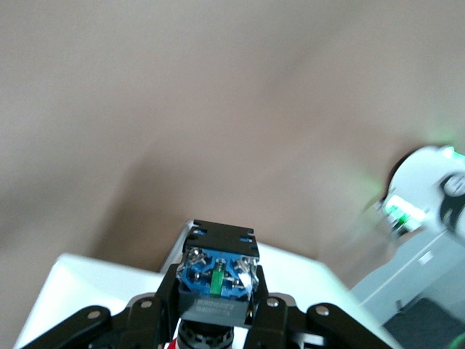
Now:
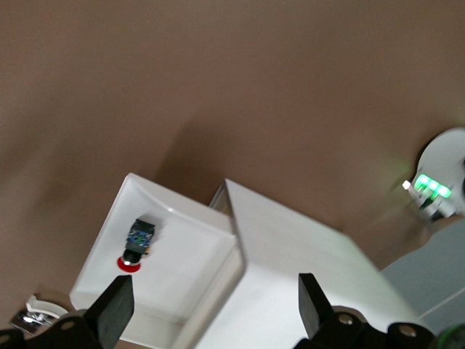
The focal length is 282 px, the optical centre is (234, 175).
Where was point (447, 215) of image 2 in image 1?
[412, 230]
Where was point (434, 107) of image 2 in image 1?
[406, 127]
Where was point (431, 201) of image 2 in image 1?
[402, 222]
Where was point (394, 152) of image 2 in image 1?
[367, 174]
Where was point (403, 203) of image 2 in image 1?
[373, 223]
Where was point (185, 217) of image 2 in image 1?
hidden
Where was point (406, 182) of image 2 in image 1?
[377, 202]
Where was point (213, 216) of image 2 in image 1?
hidden
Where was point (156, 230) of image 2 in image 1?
hidden
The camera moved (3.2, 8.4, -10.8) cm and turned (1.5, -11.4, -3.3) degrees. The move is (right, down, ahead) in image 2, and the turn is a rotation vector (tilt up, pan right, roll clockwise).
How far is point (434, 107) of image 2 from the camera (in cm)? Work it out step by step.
In image 1: (406, 127)
Lens distortion: small
Corrected for the turn = (406, 127) rotated by (-1.5, 11.4, 3.3) degrees = (497, 141)
Shift in x = 497 − 434 = 63 px
Pixels from centre = 497 − 234 = 263 px
Depth = (focal length × move right − pixels from centre × move ahead) / shift = (282 × 3.2 − 263 × (-10.8)) / 63 = (902.4 − (-2840.4)) / 63 = 3742.8 / 63 = 59.4 cm
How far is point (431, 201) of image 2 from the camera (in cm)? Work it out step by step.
In image 1: (402, 222)
Lens distortion: small
Corrected for the turn = (402, 222) rotated by (-1.5, 11.4, 3.3) degrees = (487, 251)
Shift in x = 487 − 431 = 56 px
Pixels from centre = 487 − 234 = 253 px
Depth = (focal length × move right − pixels from centre × move ahead) / shift = (282 × 3.2 − 253 × (-10.8)) / 56 = (902.4 − (-2732.4)) / 56 = 3634.8 / 56 = 64.9 cm
